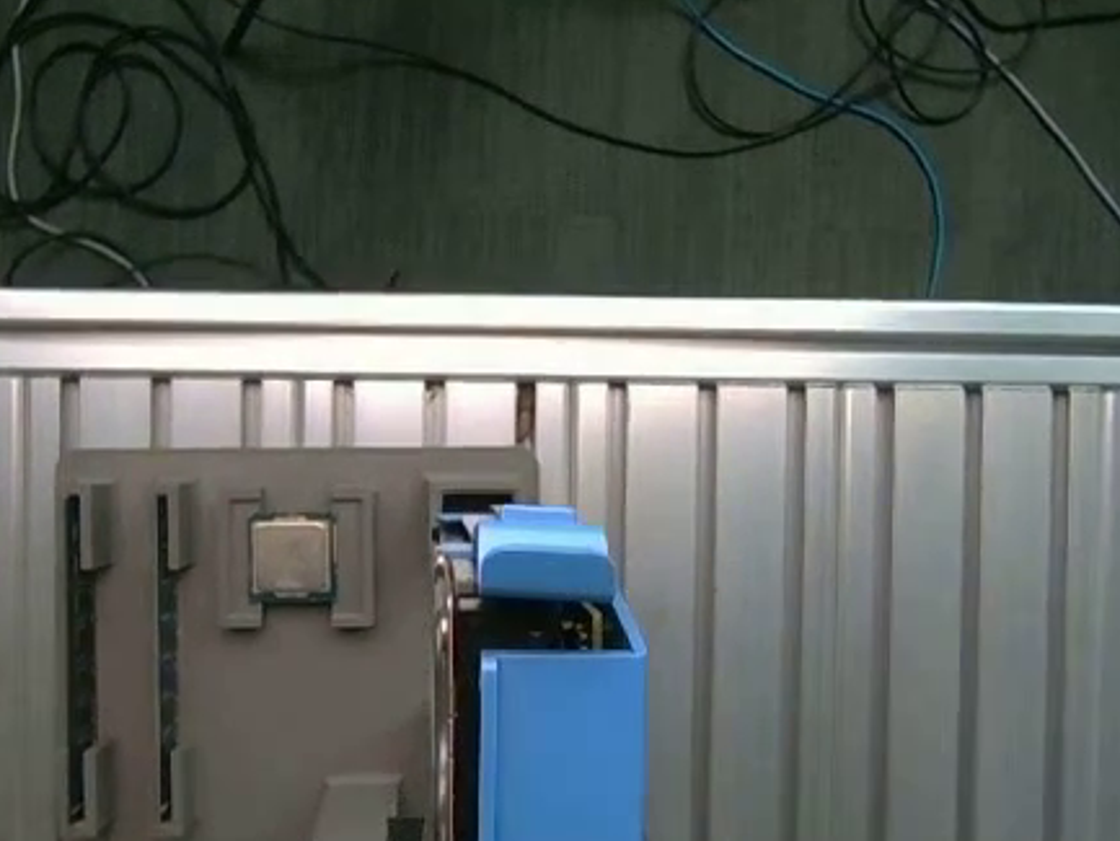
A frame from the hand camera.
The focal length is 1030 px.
Q1. How wide do my fingers need to spread to hold the processor chip?
A1. 33 mm

Q2. I want to know how far the processor chip seen at column 288, row 560 is from the grey fixture plate seen at column 285, row 725.
A2. 74 mm

Q3. Which is at a greater distance from the camera, the processor chip or the disk?
A3. the processor chip

